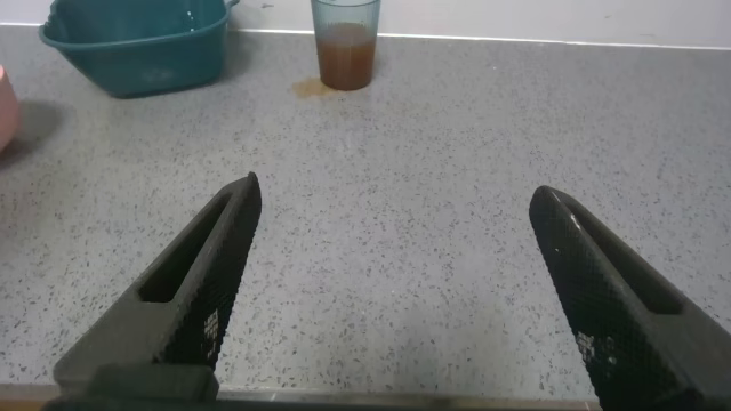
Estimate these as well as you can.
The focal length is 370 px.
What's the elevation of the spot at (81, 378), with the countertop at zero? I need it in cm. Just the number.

18.5

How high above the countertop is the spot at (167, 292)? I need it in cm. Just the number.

17.6

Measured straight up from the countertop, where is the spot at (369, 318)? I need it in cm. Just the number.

0.0

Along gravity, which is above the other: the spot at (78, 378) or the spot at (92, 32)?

spot at (78, 378)

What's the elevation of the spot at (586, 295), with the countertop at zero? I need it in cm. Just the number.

17.2

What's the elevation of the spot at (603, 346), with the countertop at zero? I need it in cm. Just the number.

17.0

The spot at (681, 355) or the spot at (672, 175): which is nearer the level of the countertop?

spot at (672, 175)

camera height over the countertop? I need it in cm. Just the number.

25.0

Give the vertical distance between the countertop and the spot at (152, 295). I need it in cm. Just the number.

17.9

